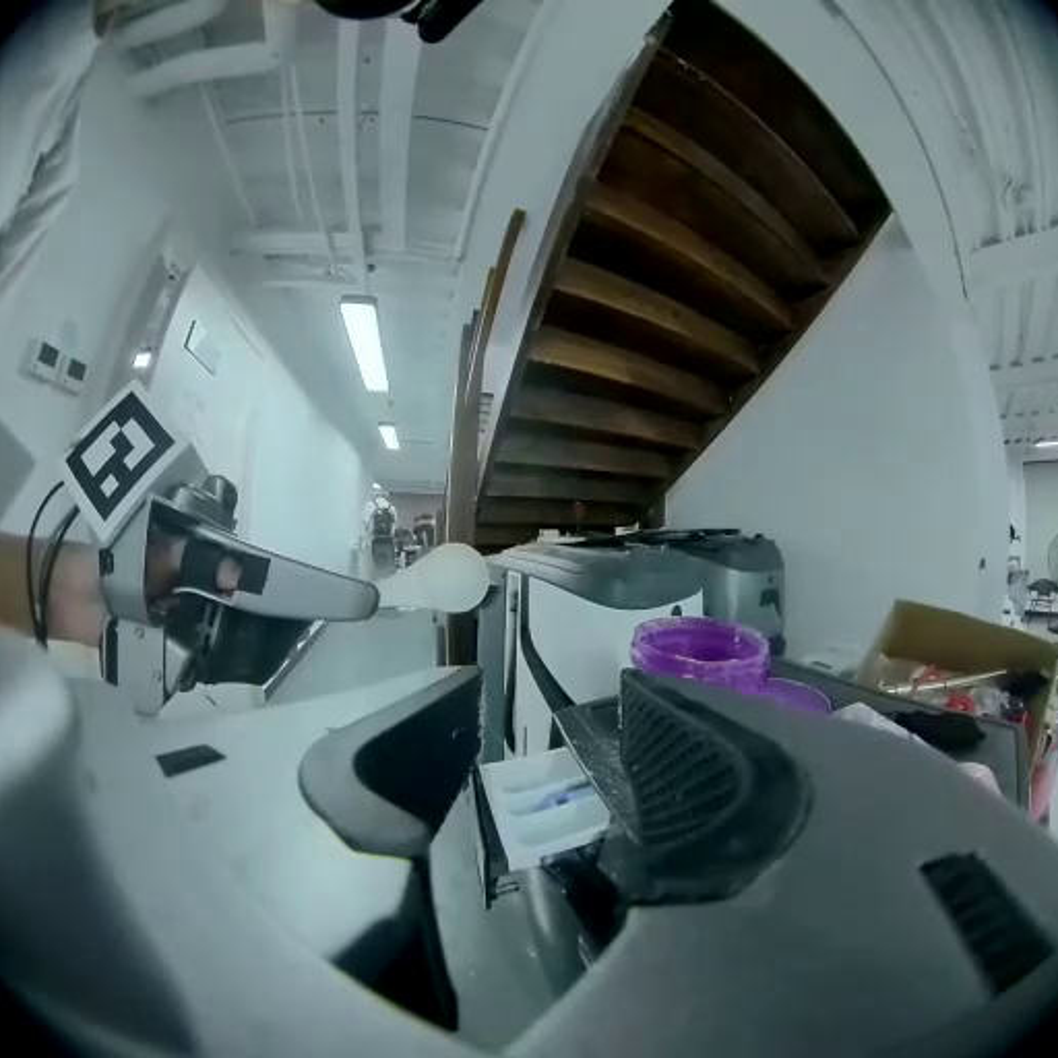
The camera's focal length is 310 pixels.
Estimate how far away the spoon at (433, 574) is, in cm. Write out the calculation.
Real size ≈ 4.2 cm
Edges: (433, 548), (433, 610)
Size in pixels = 610 - 548 = 62 px
Depth = focal length · real size / size in pixels = 310 · 4.2 / 62 = 21.0 cm
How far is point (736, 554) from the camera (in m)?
1.099
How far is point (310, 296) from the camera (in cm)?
150.5
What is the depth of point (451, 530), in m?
1.689
